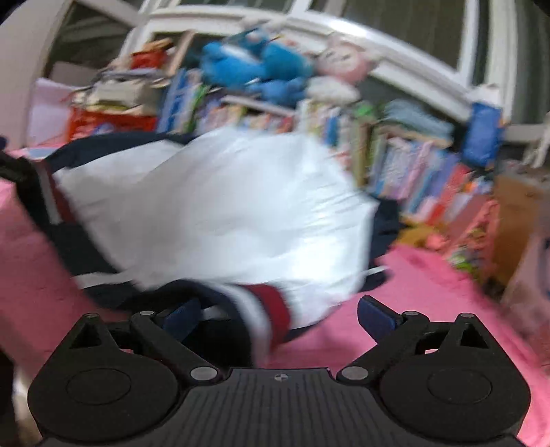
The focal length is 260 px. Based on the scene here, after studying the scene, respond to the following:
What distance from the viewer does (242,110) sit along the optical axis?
24.31 inches

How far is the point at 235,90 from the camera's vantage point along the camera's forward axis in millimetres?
597

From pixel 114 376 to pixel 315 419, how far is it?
0.048 meters

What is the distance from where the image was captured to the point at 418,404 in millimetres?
41

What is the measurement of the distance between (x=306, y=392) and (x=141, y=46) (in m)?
1.145

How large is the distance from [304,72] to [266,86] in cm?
10.9

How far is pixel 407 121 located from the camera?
2.042ft

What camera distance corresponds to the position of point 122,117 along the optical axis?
1.846 ft

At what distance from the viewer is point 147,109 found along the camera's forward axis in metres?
0.524

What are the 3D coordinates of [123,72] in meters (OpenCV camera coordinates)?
(-0.438, -0.463, 0.511)

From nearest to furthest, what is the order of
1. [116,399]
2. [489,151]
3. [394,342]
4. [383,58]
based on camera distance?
[116,399] → [394,342] → [489,151] → [383,58]

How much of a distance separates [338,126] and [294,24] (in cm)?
40.5

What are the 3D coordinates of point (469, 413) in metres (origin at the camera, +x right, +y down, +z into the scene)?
(0.040, 0.037, 0.034)

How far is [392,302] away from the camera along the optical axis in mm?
328

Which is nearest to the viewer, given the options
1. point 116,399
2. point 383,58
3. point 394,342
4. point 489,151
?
point 116,399

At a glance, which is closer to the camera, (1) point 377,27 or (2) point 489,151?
(2) point 489,151

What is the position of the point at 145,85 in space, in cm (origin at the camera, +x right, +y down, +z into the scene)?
(-33.9, -38.4, 50.2)

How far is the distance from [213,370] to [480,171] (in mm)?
823

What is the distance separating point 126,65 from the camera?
58.4 cm

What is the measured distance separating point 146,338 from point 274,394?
0.147 feet

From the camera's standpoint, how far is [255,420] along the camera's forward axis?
0.042m

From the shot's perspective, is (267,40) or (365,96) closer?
(267,40)

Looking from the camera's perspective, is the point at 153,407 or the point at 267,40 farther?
the point at 267,40
